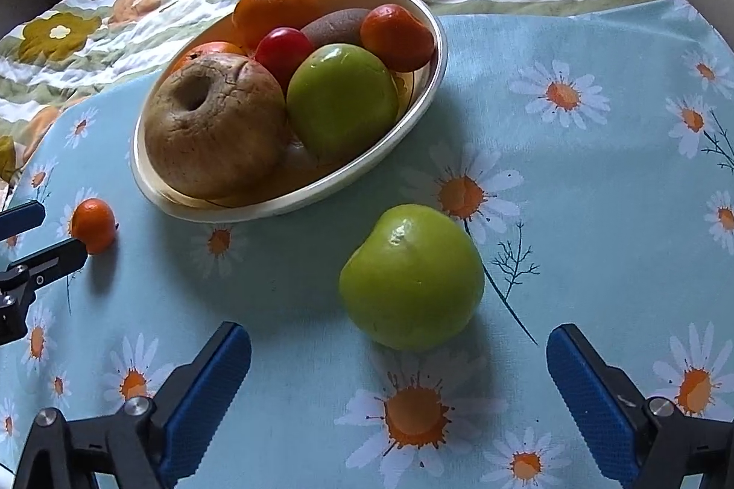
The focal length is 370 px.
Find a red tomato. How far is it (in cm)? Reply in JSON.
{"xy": [282, 50], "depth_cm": 16.6}
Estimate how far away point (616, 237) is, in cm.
15.8
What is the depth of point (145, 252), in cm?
18.9
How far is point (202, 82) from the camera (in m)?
0.141
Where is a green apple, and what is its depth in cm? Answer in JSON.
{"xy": [413, 285], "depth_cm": 11.5}
